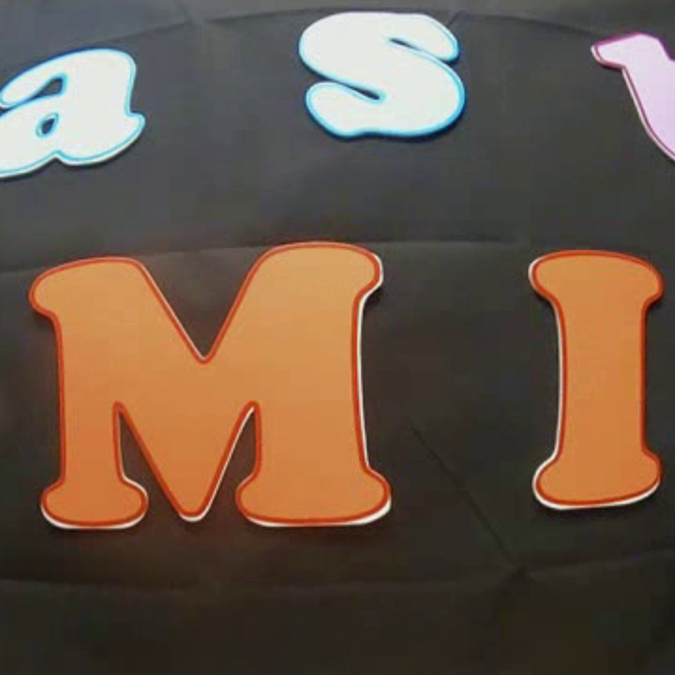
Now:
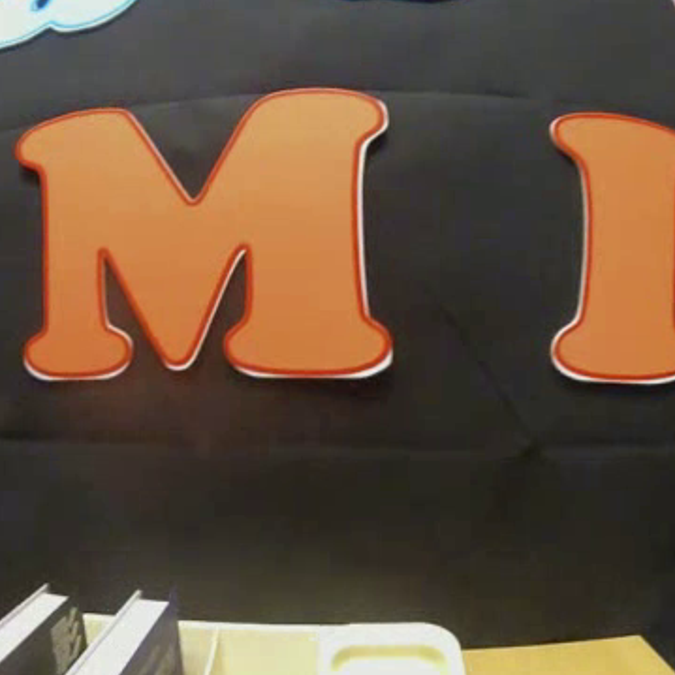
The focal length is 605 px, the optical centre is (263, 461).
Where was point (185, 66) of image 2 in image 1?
[190, 210]
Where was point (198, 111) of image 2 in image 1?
[205, 263]
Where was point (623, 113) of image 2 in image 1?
[593, 248]
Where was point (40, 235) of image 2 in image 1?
[55, 385]
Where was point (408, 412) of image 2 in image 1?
[405, 549]
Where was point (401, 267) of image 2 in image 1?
[395, 415]
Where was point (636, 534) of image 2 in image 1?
[617, 635]
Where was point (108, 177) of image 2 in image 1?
[121, 330]
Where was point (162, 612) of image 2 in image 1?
out of view
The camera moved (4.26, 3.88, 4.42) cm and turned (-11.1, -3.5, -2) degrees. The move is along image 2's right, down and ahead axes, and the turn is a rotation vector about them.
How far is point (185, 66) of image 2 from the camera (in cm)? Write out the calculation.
In image 1: (190, 210)
Lens distortion: too large to triangulate
Depth by eye ≈ 44.4 cm
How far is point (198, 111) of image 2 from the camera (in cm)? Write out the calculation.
In image 1: (205, 263)
Lens distortion: too large to triangulate
Depth by eye ≈ 45.1 cm
